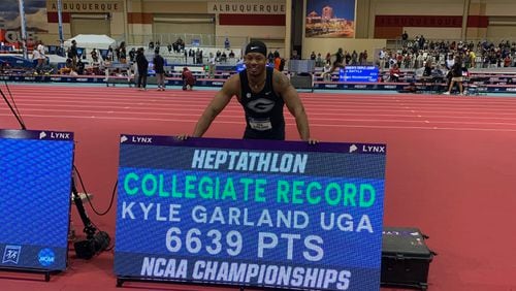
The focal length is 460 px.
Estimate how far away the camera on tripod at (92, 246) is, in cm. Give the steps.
Opposite edges: (75, 254), (110, 237)
Actual span: about 34.0 cm
Span in pixels = sqrt((110 - 75)^2 + (254 - 237)^2) = 39 px
Distance from the camera = focal length * actual span / span in pixels = 460 * 34.0 / 39 = 401.0 cm
